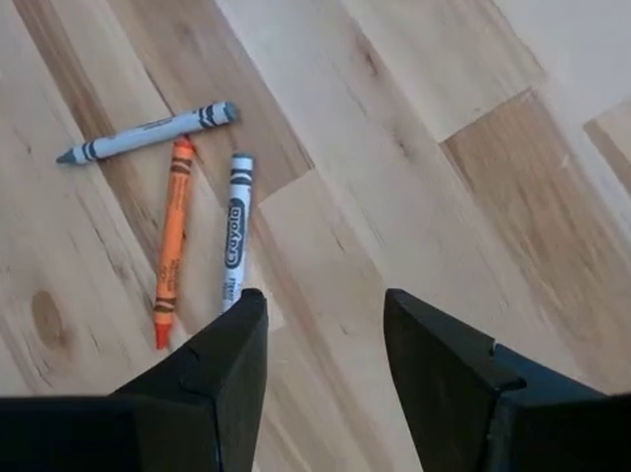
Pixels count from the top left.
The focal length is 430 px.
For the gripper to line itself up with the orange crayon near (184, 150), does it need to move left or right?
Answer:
left
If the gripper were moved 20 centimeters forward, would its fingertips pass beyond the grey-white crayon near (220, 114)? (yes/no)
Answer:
yes
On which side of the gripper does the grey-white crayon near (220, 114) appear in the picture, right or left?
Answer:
left
